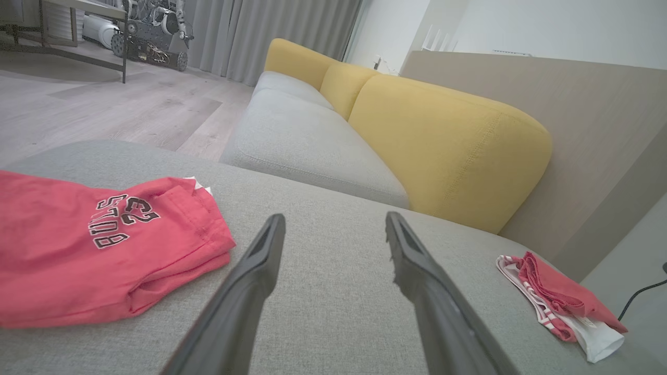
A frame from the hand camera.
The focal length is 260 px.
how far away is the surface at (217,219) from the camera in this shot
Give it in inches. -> 12 in.
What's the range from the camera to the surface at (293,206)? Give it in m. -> 0.39 m.
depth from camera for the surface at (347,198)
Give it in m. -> 0.51 m.
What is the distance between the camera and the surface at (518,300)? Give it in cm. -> 38 cm.
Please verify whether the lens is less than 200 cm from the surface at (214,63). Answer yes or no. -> No.
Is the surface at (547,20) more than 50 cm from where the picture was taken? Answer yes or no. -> Yes.
